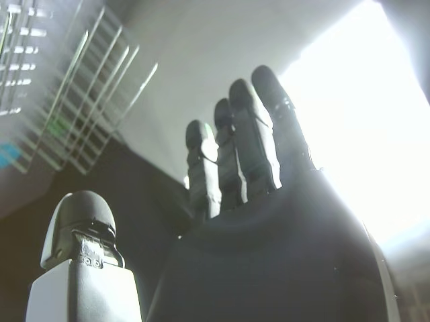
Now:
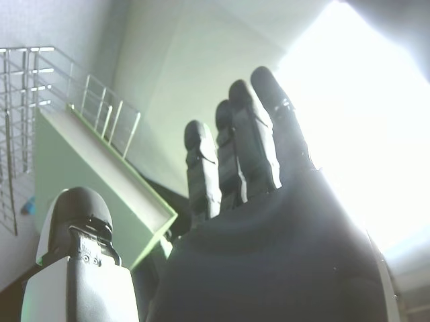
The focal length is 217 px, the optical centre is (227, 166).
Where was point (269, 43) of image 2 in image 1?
[295, 29]
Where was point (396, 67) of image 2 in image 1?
[407, 79]
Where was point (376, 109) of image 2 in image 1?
[380, 116]
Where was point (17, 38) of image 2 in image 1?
out of view
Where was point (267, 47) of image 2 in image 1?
[292, 32]
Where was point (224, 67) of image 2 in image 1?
[243, 44]
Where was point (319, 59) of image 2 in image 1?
[339, 56]
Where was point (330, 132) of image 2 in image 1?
[332, 132]
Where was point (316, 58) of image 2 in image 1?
[337, 55]
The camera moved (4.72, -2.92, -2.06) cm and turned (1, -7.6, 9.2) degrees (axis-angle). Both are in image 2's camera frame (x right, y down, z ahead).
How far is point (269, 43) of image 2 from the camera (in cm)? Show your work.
Same point in image 1: (295, 29)
Lens distortion: small
Without the rotation = (295, 29) rotated by (-1, 7.6, -9.2) degrees = (303, 17)
Shift in x = 303 − 269 = 34 px
Pixels from centre = 303 − 227 = 76 px
Depth = (focal length × move right − pixels from centre × move ahead) ÷ shift = (217 × 4.72 − 76 × (-2.06)) ÷ 34 = (1024.24 − (-156.56)) ÷ 34 = 1180.8 ÷ 34 = 34.7 cm
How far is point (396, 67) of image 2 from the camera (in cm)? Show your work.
Same point in image 1: (407, 79)
Lens distortion: small
Without the rotation = (407, 79) rotated by (-1, 7.6, -9.2) degrees = (441, 39)
Shift in x = 441 − 396 = 45 px
Pixels from centre = 441 − 227 = 214 px
Depth = (focal length × move right − pixels from centre × move ahead) ÷ shift = (217 × 4.72 − 214 × (-2.06)) ÷ 45 = (1024.24 − (-440.84)) ÷ 45 = 1465.08 ÷ 45 = 32.6 cm
